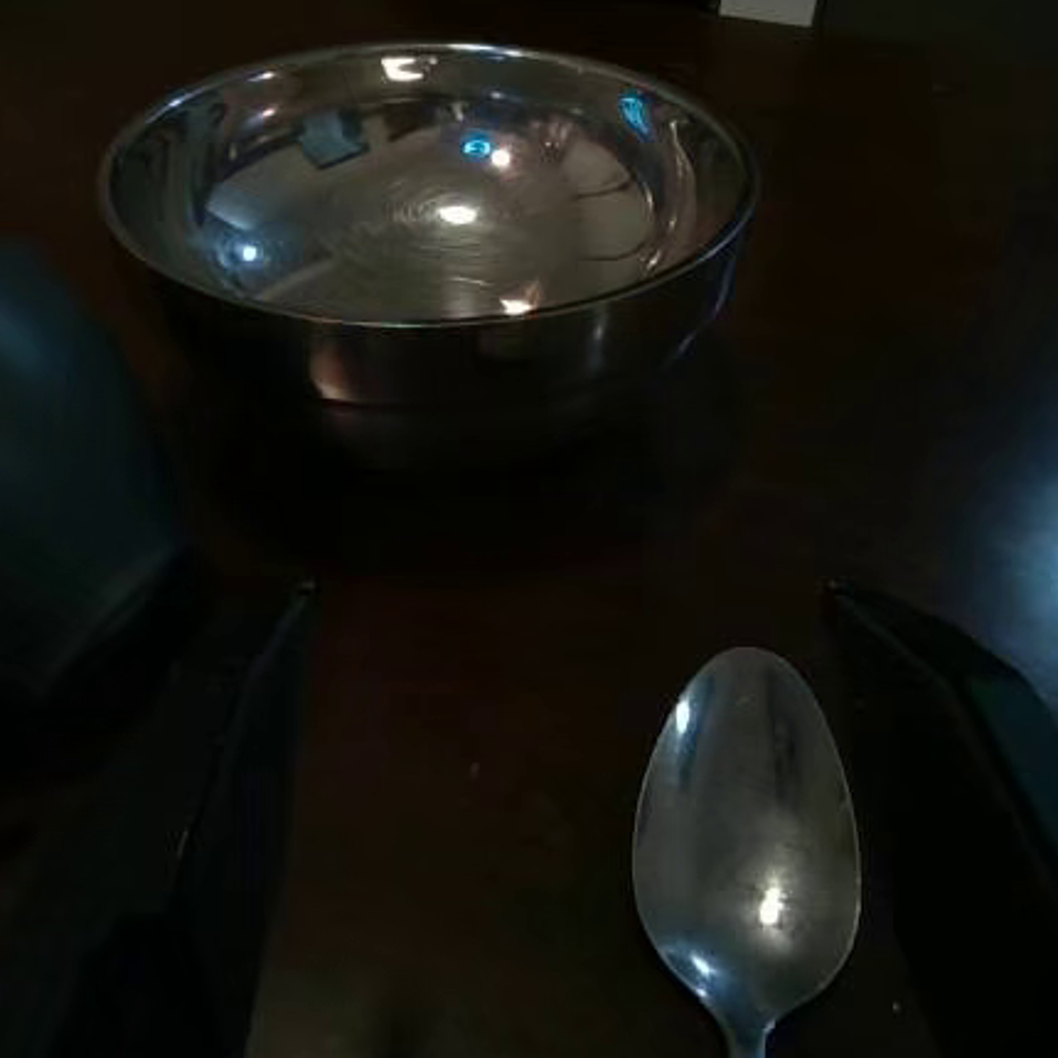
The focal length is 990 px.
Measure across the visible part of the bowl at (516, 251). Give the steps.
Physical size ≈ 12.6 cm
Edge pixels: (139, 265), (741, 243)
Apparent size = √((741 - 139)² + (265 - 243)²) = 602 px
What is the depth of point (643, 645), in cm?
22.1
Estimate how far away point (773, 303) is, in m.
0.328
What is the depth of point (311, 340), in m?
0.192
